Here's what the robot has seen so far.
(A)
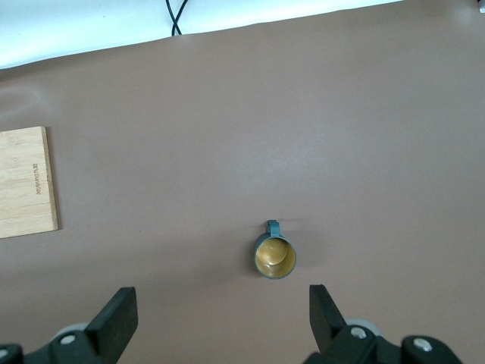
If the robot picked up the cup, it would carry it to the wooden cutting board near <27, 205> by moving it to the left in the frame.
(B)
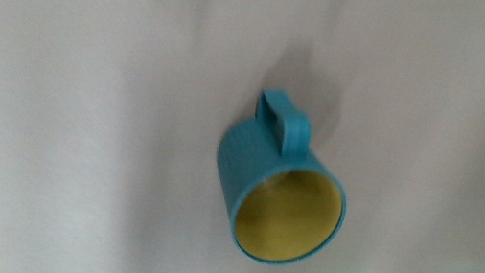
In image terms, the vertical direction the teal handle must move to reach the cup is down.
